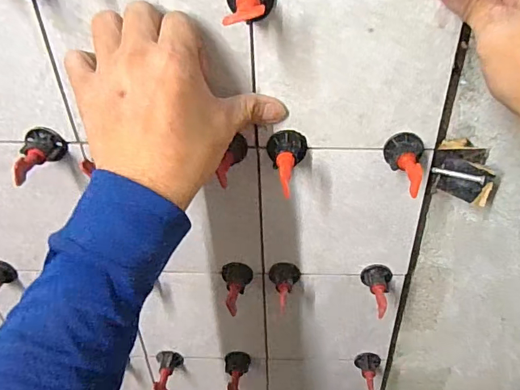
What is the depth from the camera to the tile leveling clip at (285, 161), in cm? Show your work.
Opposite edges: (305, 137), (283, 194)
True size parallel to the image plane ≈ 4.8 cm
Size in pixels = √((305 - 283)² + (194 - 137)²) = 61 px
Focal length ≈ 440 px
Distance from the camera = focal length × true size / size in pixels = 440 × 4.8 / 61 = 34.6 cm
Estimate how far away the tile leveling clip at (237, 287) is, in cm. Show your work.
Opposite edges: (251, 268), (229, 313)
True size parallel to the image plane ≈ 5.0 cm
Size in pixels = √((251 - 229)² + (313 - 268)²) = 50 px
Distance from the camera = focal length × true size / size in pixels = 440 × 5.0 / 50 = 44.0 cm
